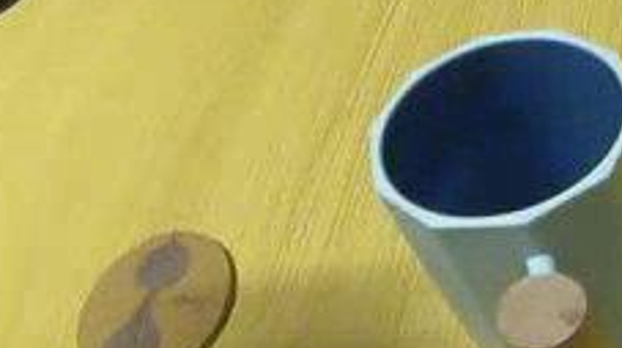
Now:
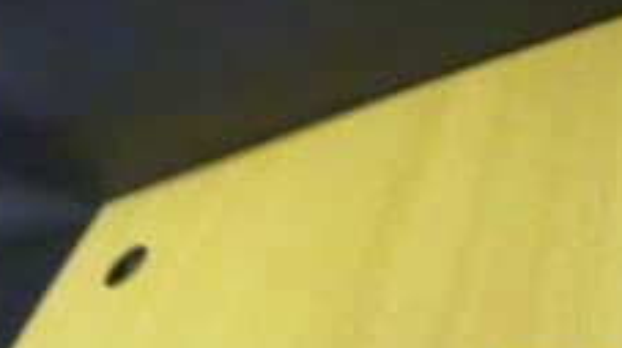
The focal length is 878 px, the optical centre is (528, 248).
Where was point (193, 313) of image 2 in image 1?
[75, 43]
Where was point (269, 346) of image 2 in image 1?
[157, 76]
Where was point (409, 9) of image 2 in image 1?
out of view
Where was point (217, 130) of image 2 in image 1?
out of view
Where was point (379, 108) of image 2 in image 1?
out of view
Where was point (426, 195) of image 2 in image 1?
out of view
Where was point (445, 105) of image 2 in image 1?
out of view
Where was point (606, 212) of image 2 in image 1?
out of view
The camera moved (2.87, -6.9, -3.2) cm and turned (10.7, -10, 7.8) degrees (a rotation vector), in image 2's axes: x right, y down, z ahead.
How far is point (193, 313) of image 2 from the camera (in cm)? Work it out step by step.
Match in image 1: (75, 43)
Lens distortion: too large to triangulate
Estimated depth ≈ 62.4 cm
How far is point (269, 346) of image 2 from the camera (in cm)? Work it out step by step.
Match in image 1: (157, 76)
Lens distortion: too large to triangulate
Estimated depth ≈ 54.8 cm
